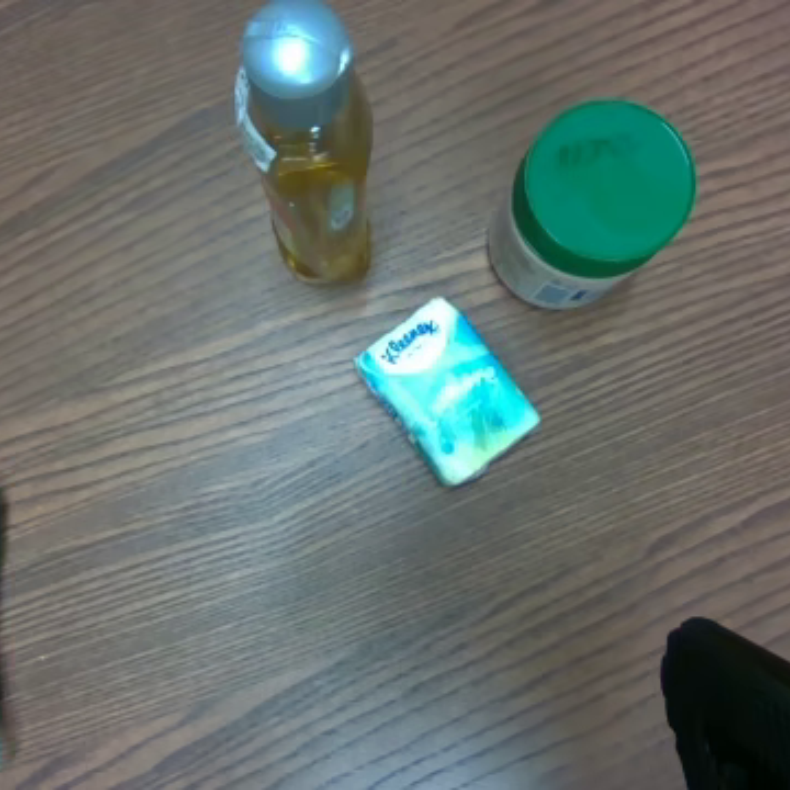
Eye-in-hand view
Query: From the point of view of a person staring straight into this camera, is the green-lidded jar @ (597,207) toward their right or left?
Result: left
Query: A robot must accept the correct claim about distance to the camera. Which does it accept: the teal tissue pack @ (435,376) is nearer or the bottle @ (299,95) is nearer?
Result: the bottle is nearer
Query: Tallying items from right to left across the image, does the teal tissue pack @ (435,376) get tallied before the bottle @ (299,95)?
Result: yes
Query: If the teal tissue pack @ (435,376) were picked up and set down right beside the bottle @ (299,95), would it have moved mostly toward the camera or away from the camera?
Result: toward the camera
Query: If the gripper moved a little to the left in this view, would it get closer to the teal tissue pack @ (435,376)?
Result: no
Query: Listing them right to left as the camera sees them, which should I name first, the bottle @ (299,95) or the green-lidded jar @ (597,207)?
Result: the green-lidded jar
